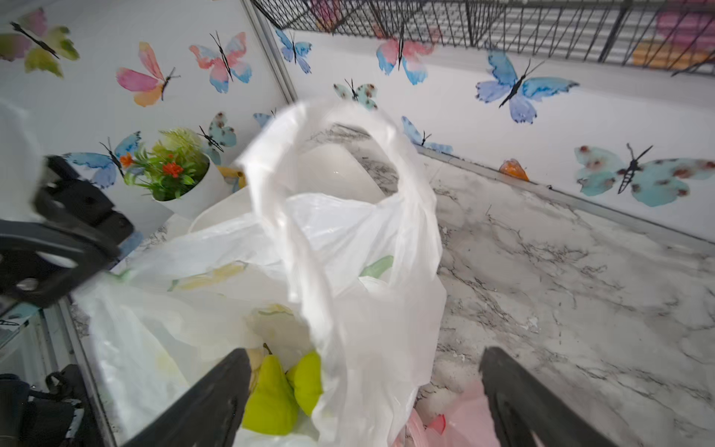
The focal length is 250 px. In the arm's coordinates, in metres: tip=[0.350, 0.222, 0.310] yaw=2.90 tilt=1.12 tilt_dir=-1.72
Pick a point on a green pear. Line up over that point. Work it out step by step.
Green pear: at (304, 374)
Where the gripper would land: (401, 408)
Offset right in the picture ≈ -0.115 m
Offset up in the picture ≈ 0.029 m
Picture right, in the arm's axes = (cos(yaw), sin(yaw)) = (cos(2.90), sin(2.90)) = (-0.971, 0.239)
Picture up, in the arm's axes = (-sin(yaw), cos(yaw)) = (-0.239, -0.971)
Move = offset right × picture right + offset up × picture up = -0.115 × (-0.971, 0.239) + 0.029 × (-0.239, -0.971) = (0.105, -0.056) m
New position = tip + move = (0.350, 0.222) + (0.105, -0.056) = (0.455, 0.166) m
Length of the move = √(0.105² + (-0.056)²) = 0.119 m
Lined up before moving (within 0.02 m)? 0.119 ≥ 0.02, so no
